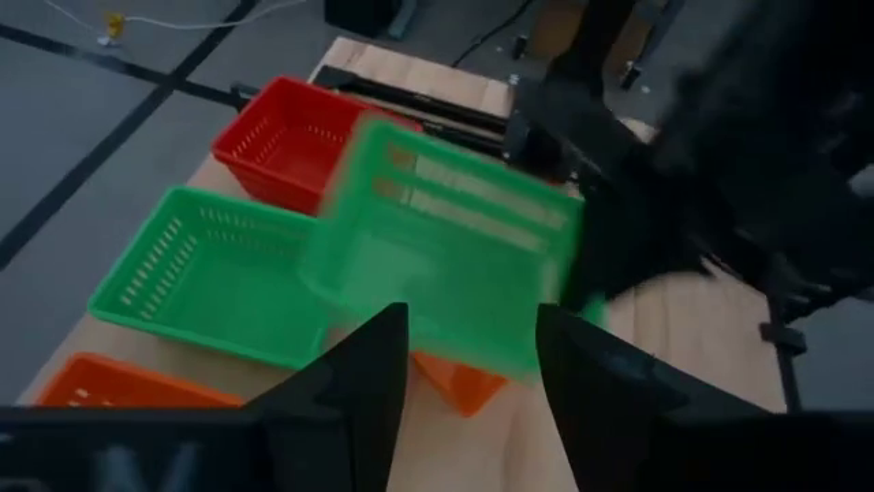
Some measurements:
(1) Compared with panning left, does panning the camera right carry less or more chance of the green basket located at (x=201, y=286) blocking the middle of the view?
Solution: less
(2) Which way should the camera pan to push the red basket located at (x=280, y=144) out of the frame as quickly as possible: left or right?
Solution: right
